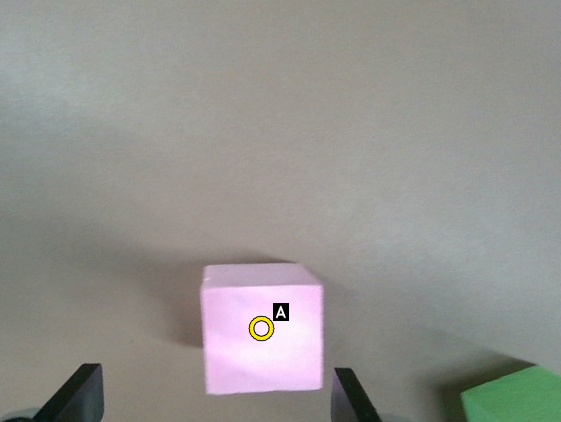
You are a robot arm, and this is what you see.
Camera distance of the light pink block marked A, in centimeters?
Close to 20.2 centimetres.
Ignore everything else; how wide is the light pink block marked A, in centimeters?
roughly 6.3 centimetres
